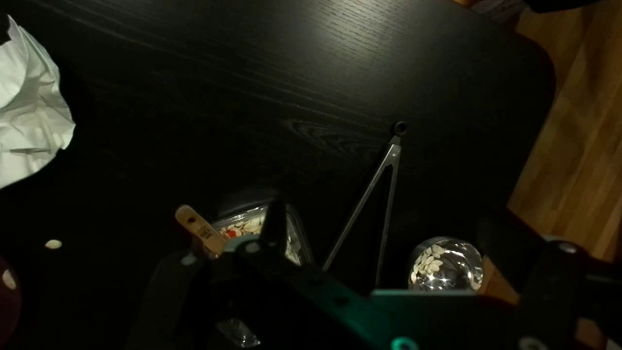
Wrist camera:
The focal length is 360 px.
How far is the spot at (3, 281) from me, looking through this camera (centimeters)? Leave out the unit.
46.7
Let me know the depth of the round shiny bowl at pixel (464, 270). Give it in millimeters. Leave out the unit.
544
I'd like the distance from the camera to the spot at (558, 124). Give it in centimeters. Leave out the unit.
148.1
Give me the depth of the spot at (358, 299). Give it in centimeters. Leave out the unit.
8.6
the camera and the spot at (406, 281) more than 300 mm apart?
yes
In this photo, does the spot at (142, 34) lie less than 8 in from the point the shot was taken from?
no
